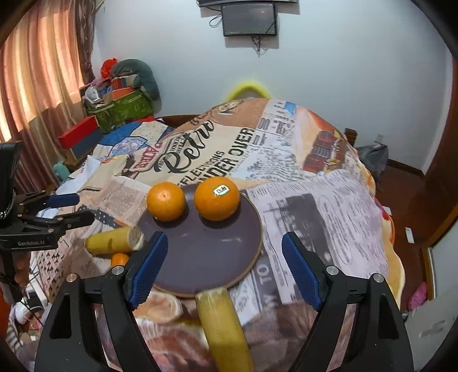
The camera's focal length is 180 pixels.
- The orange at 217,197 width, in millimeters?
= 65
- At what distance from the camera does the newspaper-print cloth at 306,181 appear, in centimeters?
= 33.4
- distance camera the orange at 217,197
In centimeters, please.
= 23.9
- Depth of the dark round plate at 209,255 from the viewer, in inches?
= 9.0
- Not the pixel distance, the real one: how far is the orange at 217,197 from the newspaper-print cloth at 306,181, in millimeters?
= 202
